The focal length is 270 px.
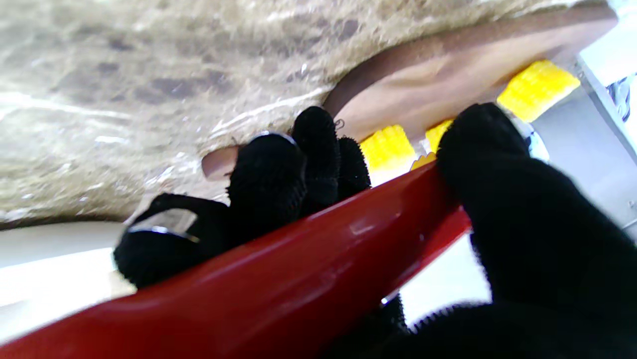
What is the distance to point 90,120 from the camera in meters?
0.121

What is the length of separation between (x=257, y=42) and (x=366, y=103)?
86 mm

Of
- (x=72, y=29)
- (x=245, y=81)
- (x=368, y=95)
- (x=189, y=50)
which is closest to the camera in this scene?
(x=72, y=29)

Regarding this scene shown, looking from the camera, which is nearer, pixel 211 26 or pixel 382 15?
pixel 211 26

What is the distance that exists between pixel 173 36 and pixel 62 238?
0.195 meters

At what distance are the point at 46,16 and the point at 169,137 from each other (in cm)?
8.9

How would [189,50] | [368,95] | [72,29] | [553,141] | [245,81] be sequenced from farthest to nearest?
[553,141]
[368,95]
[245,81]
[189,50]
[72,29]

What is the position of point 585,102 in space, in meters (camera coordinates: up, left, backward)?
(0.238, -0.874, -0.845)

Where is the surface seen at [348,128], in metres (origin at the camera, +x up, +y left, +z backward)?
(0.038, -0.030, -0.212)

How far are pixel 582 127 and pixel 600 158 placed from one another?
4.13 inches

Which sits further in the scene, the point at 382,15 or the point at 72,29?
the point at 382,15

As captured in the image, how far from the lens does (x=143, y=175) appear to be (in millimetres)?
194

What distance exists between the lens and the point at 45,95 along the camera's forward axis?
0.099m

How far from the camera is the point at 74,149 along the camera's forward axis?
13.7 cm

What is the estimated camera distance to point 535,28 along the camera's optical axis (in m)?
0.167

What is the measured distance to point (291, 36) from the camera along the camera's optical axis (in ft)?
0.379

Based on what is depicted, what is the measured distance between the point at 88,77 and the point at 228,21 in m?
0.055

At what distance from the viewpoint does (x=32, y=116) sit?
0.106 metres

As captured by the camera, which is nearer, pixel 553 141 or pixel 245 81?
pixel 245 81

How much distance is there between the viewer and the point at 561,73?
22.0 cm

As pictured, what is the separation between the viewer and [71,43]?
0.275ft

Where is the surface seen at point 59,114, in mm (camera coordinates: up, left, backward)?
(26, 103, -111)

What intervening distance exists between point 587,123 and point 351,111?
106.8cm
